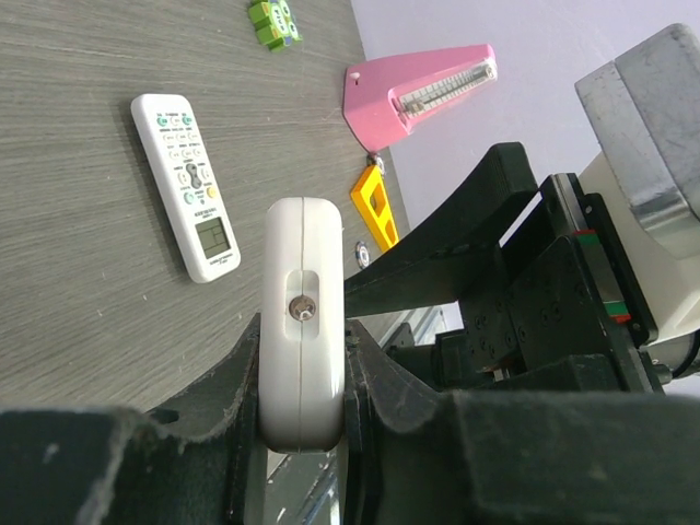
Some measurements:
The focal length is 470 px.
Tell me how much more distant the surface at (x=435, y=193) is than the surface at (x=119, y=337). roughly 58.0 cm
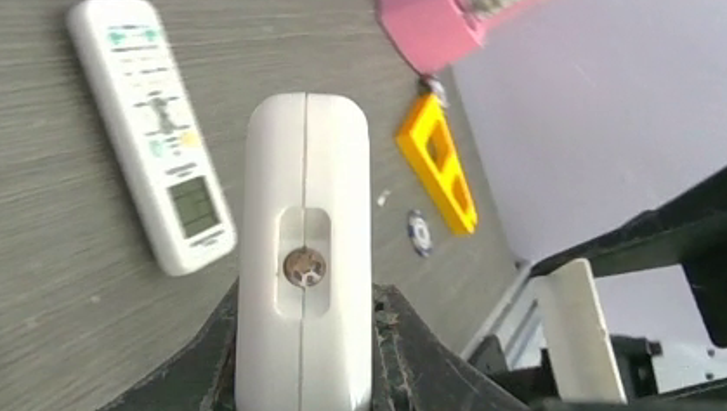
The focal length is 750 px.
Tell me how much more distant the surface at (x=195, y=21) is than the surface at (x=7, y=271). roughly 15.0 cm
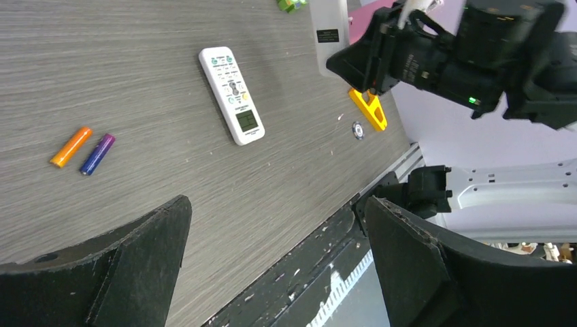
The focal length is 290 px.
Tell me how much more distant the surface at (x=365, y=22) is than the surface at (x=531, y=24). roughly 40.6 cm
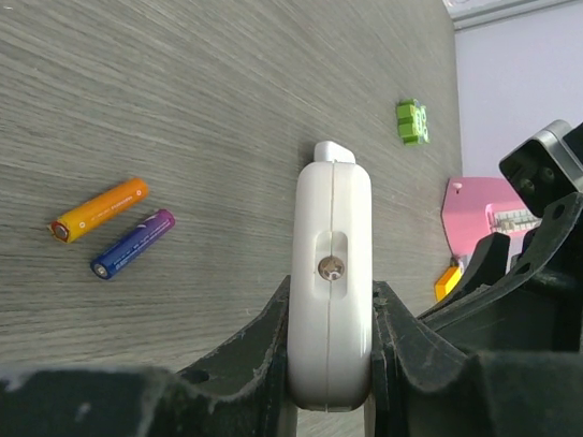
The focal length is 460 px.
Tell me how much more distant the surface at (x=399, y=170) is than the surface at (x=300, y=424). roughly 22.3 cm
